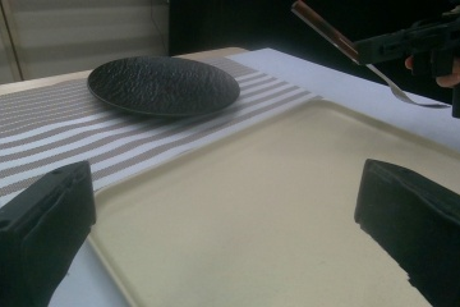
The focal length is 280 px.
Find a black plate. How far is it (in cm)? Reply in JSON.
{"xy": [152, 86], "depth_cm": 40.6}
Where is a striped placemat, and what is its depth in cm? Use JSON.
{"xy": [44, 128], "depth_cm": 30.4}
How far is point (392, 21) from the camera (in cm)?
71.7
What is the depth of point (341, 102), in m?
0.44
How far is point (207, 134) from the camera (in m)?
0.33
